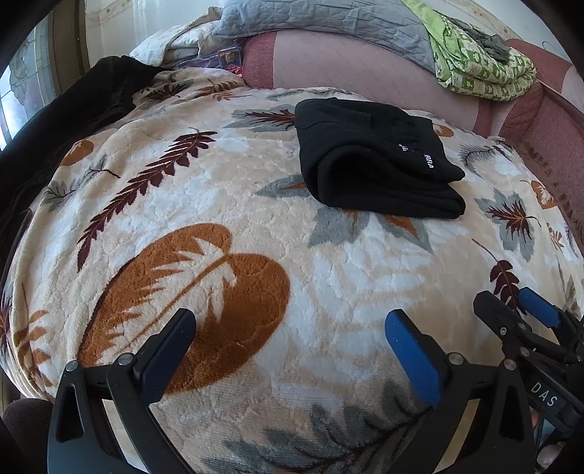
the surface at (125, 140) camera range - 21.3 centimeters
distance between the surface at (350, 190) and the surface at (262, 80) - 51.3 centimeters
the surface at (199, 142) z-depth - 24.8 centimeters
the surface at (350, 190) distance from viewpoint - 17.6 centimeters
